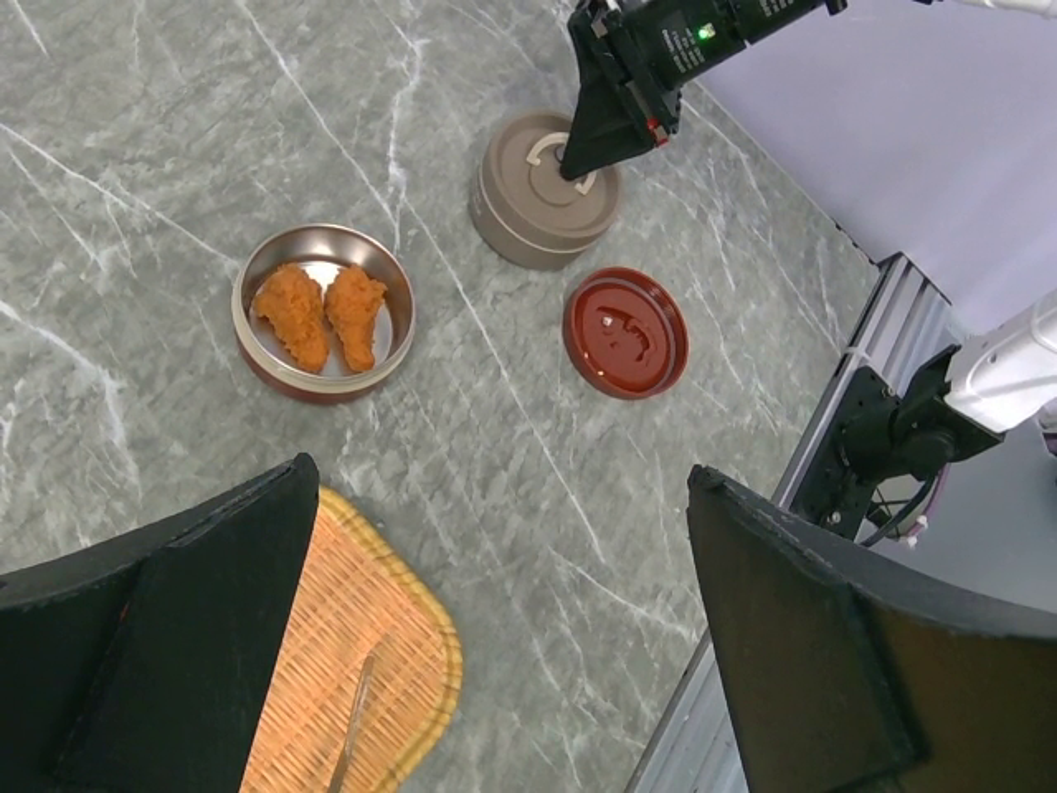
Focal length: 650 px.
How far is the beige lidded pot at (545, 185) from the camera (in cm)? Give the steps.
Real size ≈ 11.0 cm
Edge pixels: (491, 140), (587, 247)
Apparent size = sqrt((587 - 491)^2 + (247 - 140)^2) = 144 px
Distance = focal length * real size / apparent size = 650 * 11.0 / 144 = 49.7 cm
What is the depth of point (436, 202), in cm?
53.2
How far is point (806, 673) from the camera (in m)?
0.086
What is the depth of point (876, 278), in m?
0.742
